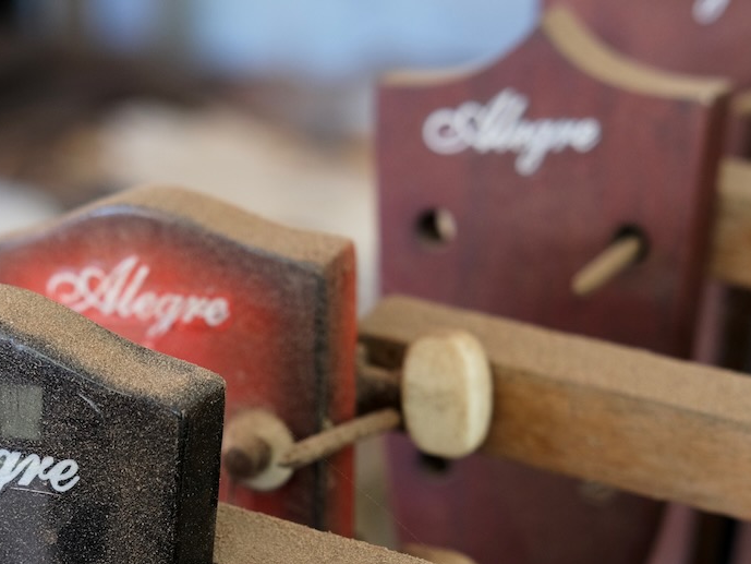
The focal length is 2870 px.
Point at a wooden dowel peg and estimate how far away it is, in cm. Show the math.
Pixel: (422, 412)
Edge pixels: (227, 465), (492, 378)
Apparent span = √((492 - 227)² + (465 - 378)²) = 279 px
True span ≈ 6.2 cm
Depth = focal length · true span / apparent span = 2870 · 6.2 / 279 = 63.8 cm
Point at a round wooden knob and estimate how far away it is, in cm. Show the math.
Pixel: (446, 395)
Edge pixels: (445, 332), (451, 459)
Apparent span = √((451 - 445)² + (459 - 332)²) = 127 px
True span ≈ 2.8 cm
Depth = focal length · true span / apparent span = 2870 · 2.8 / 127 = 63.3 cm
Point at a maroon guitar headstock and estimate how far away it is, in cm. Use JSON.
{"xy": [289, 375], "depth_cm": 62.8}
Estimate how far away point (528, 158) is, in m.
0.72
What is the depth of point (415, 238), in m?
0.74
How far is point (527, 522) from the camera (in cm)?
74.7
